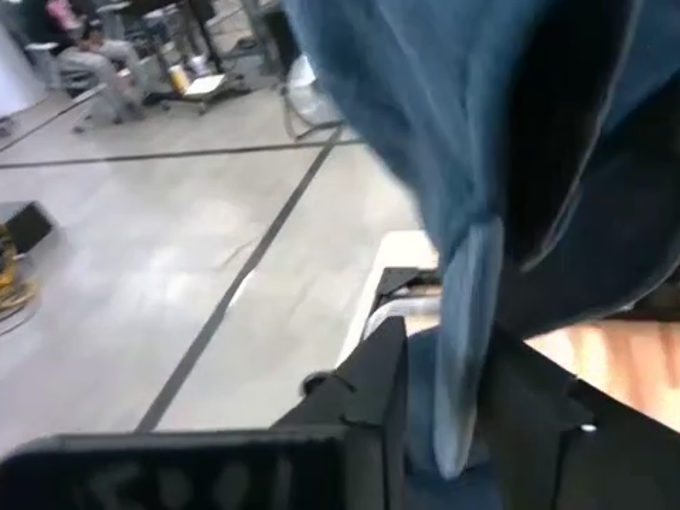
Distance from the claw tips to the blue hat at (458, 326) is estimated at 0.02 m.
